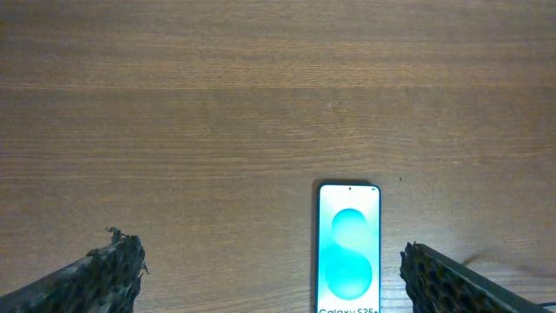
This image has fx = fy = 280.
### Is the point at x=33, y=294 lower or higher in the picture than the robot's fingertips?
Lower.

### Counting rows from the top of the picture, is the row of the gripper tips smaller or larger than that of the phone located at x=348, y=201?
Larger.

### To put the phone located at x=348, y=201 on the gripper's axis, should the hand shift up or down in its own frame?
Down.

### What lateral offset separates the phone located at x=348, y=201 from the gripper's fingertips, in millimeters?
83 millimeters to the right.

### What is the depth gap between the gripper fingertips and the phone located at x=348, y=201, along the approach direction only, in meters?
0.203 meters.

